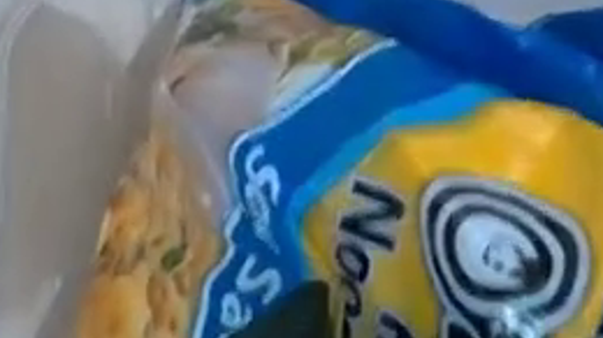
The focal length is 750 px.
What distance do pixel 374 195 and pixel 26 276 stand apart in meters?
0.09

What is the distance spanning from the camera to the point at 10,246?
0.517ft

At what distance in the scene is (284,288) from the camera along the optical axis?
0.11 meters

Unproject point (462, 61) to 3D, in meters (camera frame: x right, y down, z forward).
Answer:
(0.024, -0.016, 0.110)

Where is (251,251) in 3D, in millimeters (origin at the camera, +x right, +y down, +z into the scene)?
(-7, 12, 114)

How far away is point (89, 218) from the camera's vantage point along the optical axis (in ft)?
0.53

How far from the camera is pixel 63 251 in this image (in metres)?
0.16

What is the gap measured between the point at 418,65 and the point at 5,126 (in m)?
0.09

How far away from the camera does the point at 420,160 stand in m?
0.10

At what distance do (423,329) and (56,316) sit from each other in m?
0.10

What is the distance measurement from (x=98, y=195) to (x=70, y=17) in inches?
1.43

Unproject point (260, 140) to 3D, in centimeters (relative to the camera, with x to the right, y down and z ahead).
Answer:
(-0.6, -0.4, 11.7)

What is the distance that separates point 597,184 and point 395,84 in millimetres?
32

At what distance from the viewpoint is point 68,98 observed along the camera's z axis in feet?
0.52

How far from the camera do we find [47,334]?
0.531 ft

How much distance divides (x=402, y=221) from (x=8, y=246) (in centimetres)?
9.4

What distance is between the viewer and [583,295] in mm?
82

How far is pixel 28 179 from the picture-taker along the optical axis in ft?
0.52
